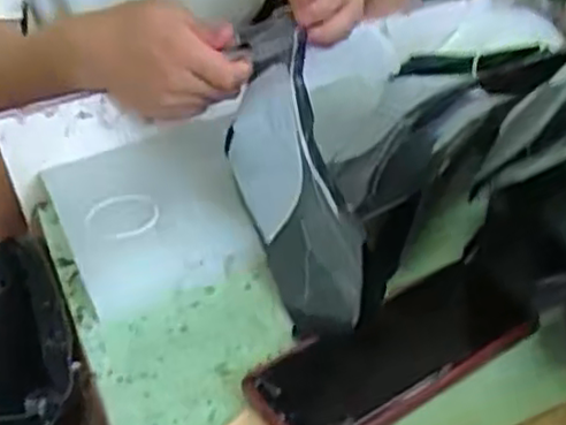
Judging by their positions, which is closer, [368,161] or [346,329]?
[346,329]

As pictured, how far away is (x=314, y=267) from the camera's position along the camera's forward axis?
49.8cm

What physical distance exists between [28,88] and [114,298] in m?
0.248

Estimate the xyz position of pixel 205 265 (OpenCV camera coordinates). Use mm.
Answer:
(-52, 36, 536)

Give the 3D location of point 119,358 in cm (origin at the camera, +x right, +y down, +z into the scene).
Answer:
(-9.9, 8.9, 48.7)

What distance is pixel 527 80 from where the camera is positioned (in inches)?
22.83

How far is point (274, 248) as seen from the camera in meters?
0.526

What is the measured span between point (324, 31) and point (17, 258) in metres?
0.287

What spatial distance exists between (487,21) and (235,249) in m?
0.403

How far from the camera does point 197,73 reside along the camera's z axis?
1.999ft

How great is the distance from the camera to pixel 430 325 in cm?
44.7

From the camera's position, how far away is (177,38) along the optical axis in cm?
58.7

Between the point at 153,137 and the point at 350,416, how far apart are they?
0.338 meters

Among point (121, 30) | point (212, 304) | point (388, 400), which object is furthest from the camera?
point (121, 30)

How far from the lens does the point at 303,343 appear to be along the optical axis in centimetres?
46.0

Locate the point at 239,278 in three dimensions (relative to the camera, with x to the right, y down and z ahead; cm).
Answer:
(-2.9, 4.5, 53.5)

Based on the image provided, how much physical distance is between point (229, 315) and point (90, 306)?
9.6cm

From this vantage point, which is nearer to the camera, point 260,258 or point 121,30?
point 260,258

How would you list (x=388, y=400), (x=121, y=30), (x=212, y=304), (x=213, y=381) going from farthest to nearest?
(x=121, y=30), (x=212, y=304), (x=213, y=381), (x=388, y=400)

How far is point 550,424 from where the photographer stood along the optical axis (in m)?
0.365

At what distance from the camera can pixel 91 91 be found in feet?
2.114

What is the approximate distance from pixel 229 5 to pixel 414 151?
631mm

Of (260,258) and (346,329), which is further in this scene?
(260,258)
